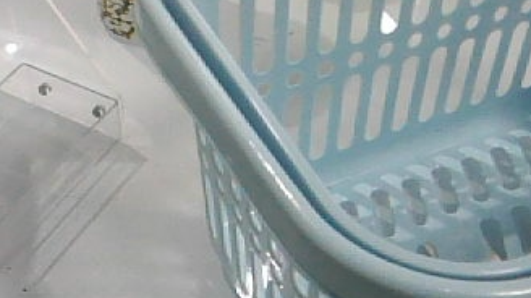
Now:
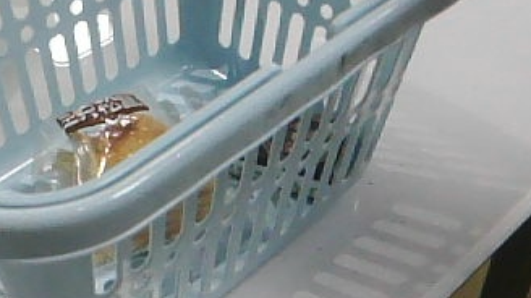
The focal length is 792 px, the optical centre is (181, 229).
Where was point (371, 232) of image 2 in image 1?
out of view
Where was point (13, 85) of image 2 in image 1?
[349, 98]
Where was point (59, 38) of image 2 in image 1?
[414, 59]
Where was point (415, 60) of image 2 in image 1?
out of view
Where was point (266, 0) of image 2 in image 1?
out of view
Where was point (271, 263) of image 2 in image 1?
out of view
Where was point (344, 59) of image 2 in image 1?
out of view
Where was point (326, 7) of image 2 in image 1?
out of view
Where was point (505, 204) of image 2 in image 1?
out of view
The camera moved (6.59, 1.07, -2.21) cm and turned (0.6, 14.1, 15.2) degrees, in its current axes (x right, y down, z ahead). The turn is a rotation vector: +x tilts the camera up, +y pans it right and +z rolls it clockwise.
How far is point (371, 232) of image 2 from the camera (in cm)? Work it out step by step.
Same point in image 1: out of view, so can't triangulate
Depth by eye ~ 48.5 cm
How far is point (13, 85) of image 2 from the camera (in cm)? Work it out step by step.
Same point in image 1: (349, 98)
Lens distortion: small
With the camera's turn undone = (349, 98) rotated by (-0.6, -14.1, -15.2) degrees = (116, 95)
Disparity in x = 116 - 13 = 103 px
Pixels from centre = 116 - 181 = -65 px
Depth = (focal length * move right - pixels from centre * move ahead) / disparity = (792 * 6.59 - (-65) * (-2.21)) / 103 = (5219.28 - 143.65) / 103 = 5075.63 / 103 = 49.3 cm
